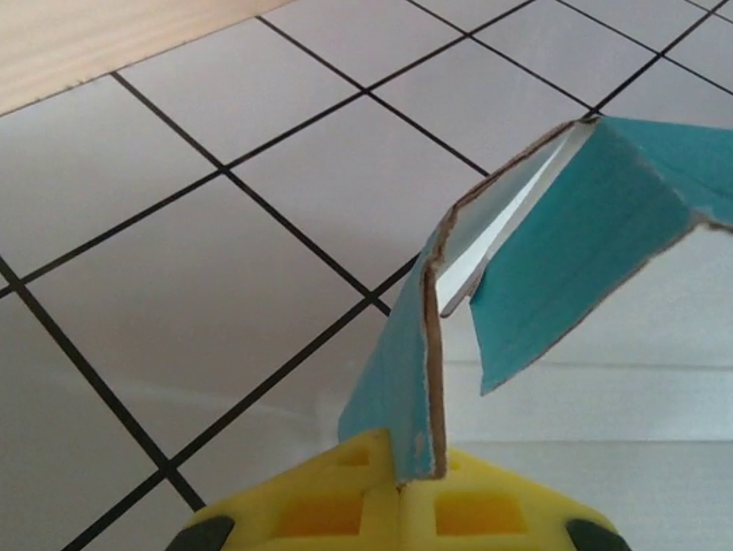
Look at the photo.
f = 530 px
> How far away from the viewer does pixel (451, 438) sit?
Roughly 7.6 inches.
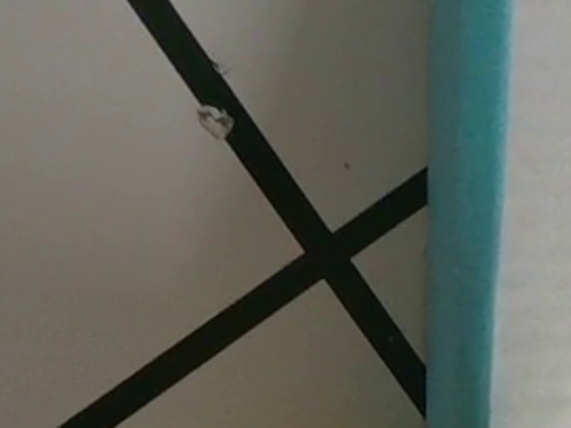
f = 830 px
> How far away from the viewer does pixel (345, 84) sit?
Roughly 4.0 inches.
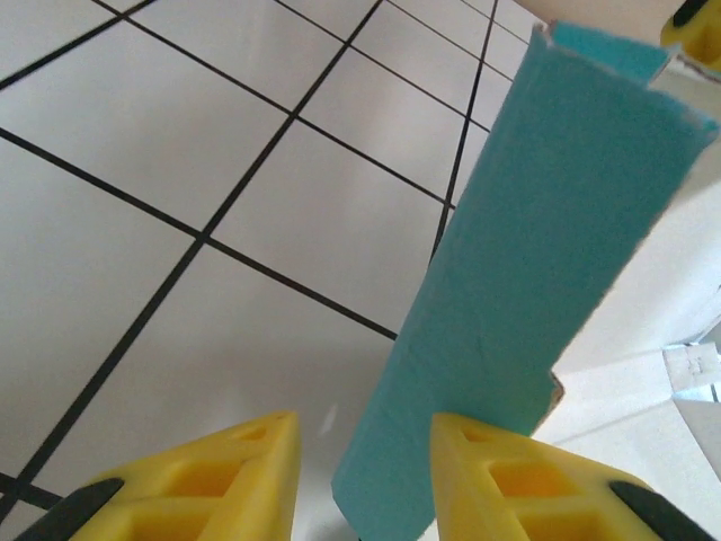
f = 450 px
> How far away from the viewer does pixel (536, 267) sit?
Roughly 2.7 inches.
